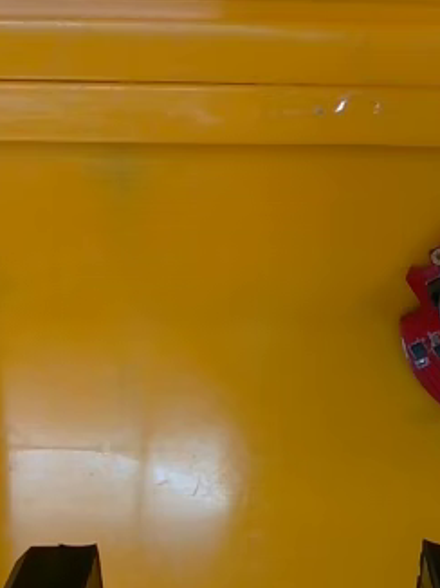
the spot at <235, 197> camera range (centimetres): 25.0
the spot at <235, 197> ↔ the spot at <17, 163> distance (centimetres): 7.7
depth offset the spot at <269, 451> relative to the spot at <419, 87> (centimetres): 12.3
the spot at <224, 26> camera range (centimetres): 16.9
